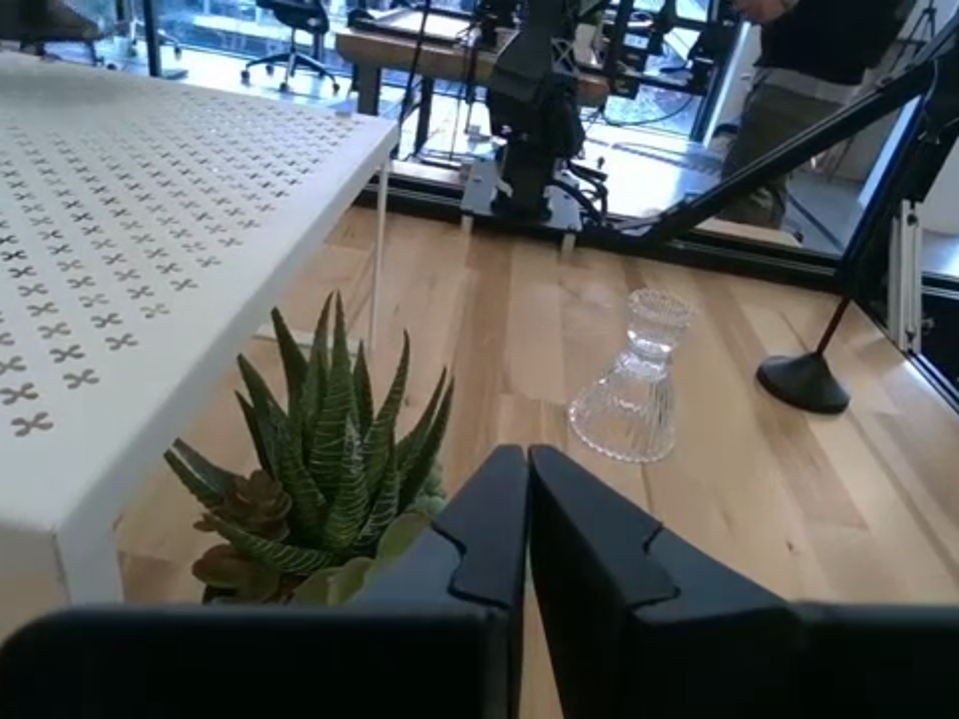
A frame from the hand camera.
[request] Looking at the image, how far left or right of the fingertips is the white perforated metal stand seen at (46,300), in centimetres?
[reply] left by 12.4
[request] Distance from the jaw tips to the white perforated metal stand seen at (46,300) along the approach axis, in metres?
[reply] 0.072
